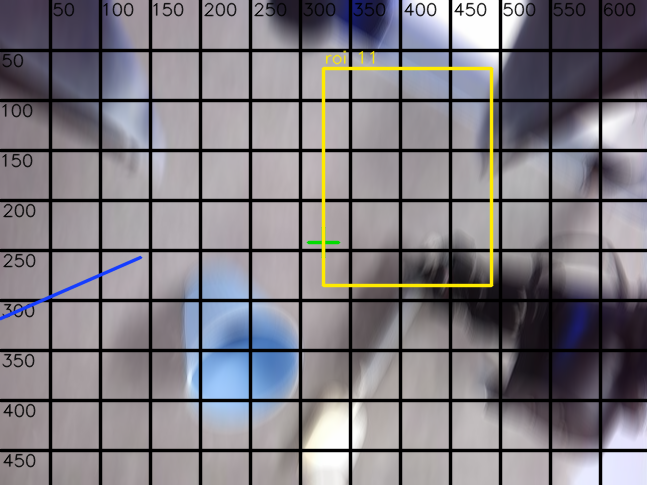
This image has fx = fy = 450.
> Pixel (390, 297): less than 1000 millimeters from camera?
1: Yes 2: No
1
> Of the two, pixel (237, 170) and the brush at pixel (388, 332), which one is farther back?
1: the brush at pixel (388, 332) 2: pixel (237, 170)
1
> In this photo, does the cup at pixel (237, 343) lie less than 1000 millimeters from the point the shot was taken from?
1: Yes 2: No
1
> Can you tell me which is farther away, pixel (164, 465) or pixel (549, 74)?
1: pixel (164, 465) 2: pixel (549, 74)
1
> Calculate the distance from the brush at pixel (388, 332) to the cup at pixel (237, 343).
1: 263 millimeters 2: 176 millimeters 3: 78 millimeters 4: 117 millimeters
2
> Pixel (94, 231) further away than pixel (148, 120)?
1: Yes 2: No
1
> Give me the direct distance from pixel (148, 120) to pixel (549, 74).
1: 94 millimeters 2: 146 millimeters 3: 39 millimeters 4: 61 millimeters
1
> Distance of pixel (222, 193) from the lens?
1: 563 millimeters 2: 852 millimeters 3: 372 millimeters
3
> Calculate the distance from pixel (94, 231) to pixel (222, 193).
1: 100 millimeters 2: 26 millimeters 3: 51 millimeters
1
